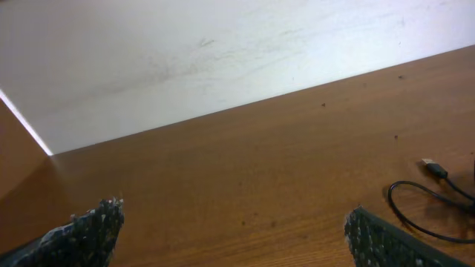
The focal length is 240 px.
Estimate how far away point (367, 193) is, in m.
0.299
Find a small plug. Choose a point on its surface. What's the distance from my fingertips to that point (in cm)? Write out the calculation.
Where the fingertips would meet: at (235, 219), depth ~ 9.5 cm
Small plug: at (436, 170), depth ~ 29.5 cm
Forward = object depth - fingertip depth = 29.5 - 9.5 = 20.0 cm
Right of the fingertips ~ 24.6 cm
Down from the fingertips ~ 1.1 cm
Total distance = sqrt(forward**2 + right**2 + down**2) = sqrt(20.0**2 + 24.6**2 + 1.1**2) = 31.7 cm
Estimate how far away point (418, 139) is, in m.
0.359
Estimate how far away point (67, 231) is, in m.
0.069
